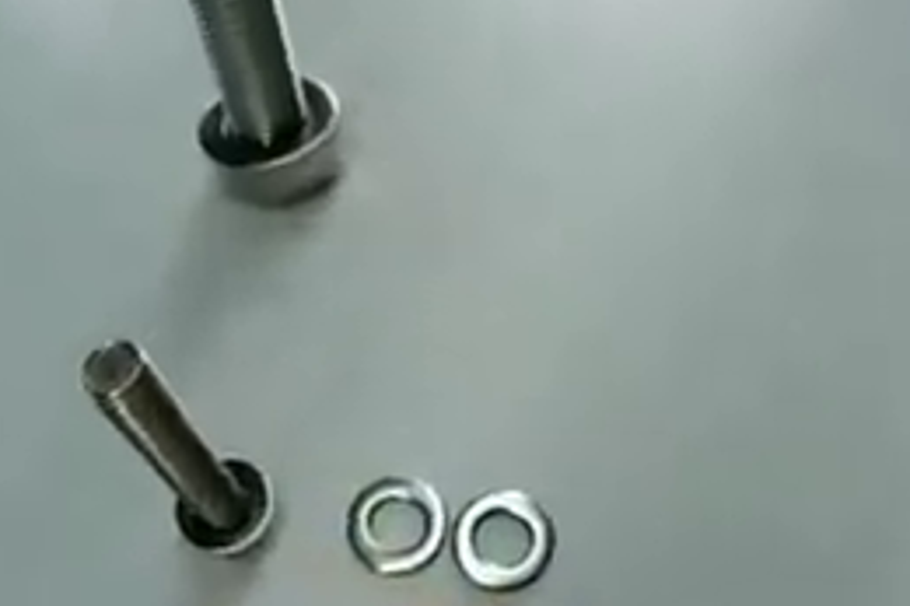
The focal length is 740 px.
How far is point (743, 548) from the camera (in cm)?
13.1
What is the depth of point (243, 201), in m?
0.192
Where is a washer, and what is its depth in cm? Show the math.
Position in the image: (509, 506)
Edges: (453, 541), (551, 541)
Apparent size = 551 - 453 = 98 px
Real size ≈ 1.9 cm
Depth = focal length × real size / apparent size = 740 × 1.9 / 98 = 14.3 cm
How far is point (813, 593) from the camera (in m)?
0.124
